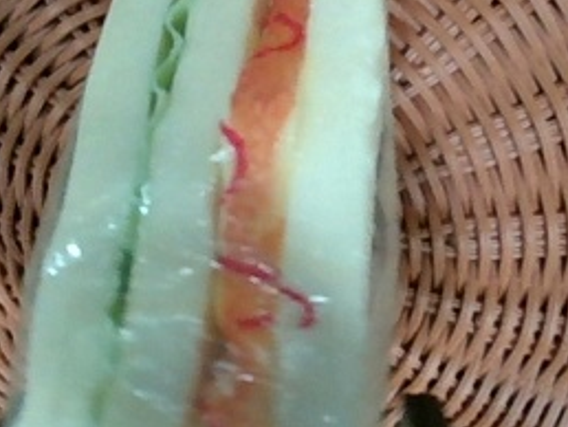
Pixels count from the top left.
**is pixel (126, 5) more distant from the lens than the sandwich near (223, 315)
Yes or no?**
Yes.

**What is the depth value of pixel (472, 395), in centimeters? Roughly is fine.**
Its depth is about 21 cm.

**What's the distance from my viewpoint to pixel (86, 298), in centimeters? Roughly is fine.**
13 cm from the camera.

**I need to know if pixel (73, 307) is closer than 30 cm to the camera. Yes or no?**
Yes.

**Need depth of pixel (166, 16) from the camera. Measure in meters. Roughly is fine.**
I'd say 0.15 m.

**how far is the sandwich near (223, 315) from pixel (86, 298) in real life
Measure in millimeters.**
Close to 21 mm.

